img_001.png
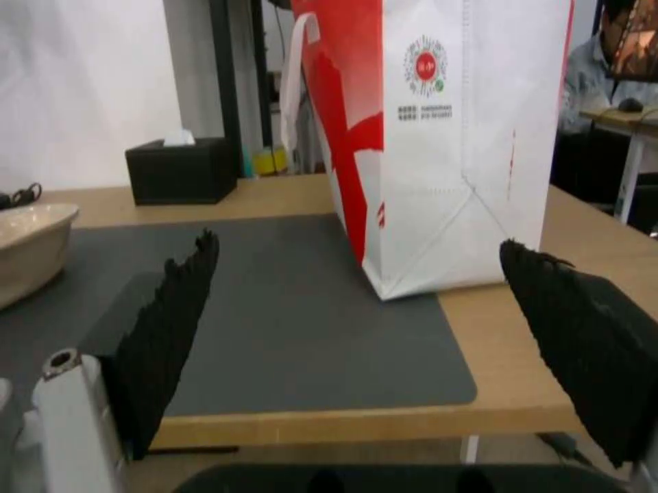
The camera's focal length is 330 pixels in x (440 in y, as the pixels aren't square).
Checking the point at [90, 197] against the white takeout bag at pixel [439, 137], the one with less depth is the white takeout bag at pixel [439, 137].
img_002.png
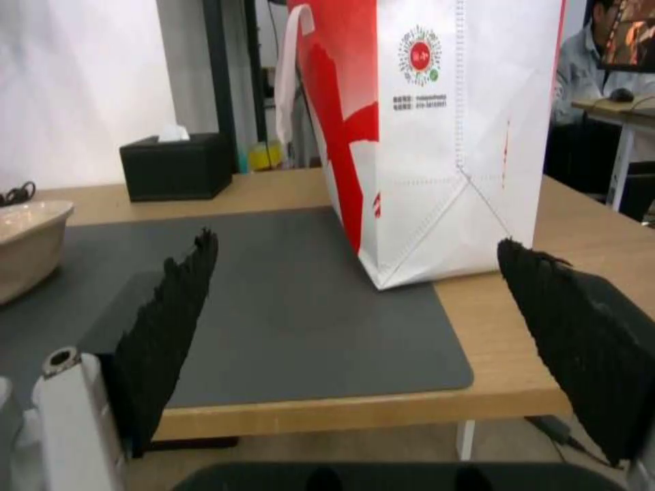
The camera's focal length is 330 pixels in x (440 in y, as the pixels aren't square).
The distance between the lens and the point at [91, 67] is 84.4 cm.
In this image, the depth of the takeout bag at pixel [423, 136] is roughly 35.7 cm.
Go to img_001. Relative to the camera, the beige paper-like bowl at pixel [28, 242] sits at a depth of 41.6 cm.
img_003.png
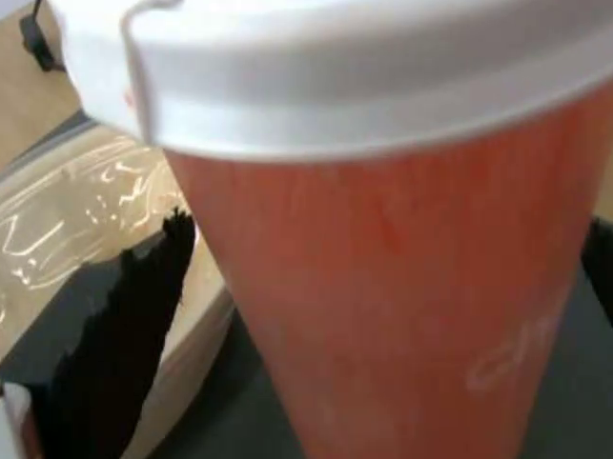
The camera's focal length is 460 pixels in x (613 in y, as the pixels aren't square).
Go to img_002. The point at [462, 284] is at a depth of 40.8 cm.
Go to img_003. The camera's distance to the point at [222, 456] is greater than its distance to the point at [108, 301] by 12.7 cm.
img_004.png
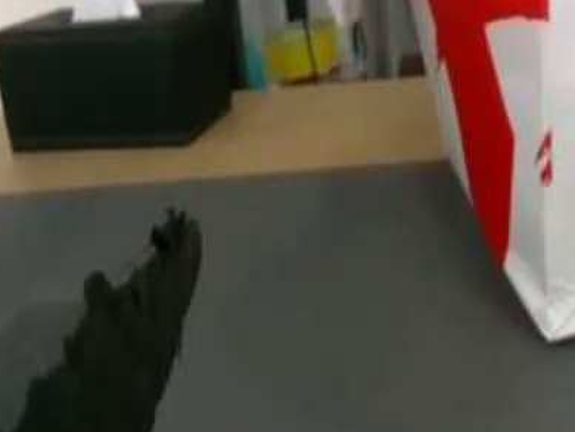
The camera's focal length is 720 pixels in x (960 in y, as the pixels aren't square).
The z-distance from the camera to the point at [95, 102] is 78.7 cm.
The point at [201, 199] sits 64.3 cm from the camera.
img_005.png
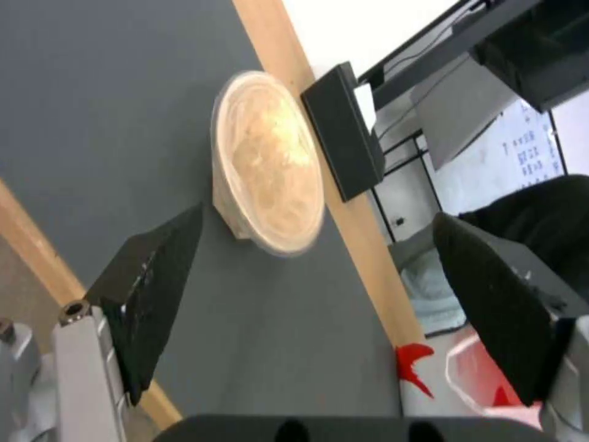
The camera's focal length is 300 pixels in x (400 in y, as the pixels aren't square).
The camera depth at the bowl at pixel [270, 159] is 38.1 cm.
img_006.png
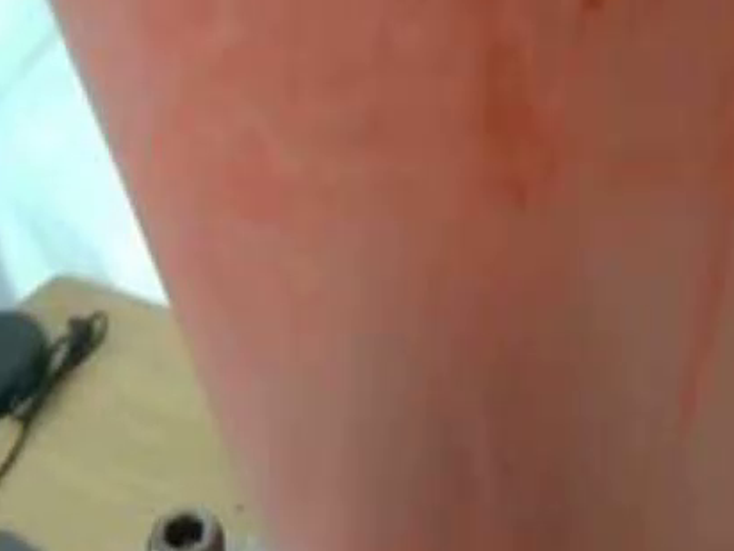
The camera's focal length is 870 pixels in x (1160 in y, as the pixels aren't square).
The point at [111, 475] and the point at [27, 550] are 8.5 cm apart.
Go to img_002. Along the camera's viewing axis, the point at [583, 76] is 192.1 cm out.
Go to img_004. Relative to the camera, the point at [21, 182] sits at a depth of 75.5 cm.
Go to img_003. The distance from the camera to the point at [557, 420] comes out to 19.0 cm.
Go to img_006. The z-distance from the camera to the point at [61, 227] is 104.3 cm.
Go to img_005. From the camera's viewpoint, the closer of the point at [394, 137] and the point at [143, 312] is the point at [143, 312].
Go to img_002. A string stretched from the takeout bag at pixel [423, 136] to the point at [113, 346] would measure 33.8 cm.
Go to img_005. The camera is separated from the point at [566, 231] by 105.8 cm.
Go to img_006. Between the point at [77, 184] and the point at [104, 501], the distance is 35.8 cm.
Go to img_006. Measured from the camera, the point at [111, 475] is 76.1 cm away.
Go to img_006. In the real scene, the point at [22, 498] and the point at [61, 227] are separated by 34.9 cm, point to point.
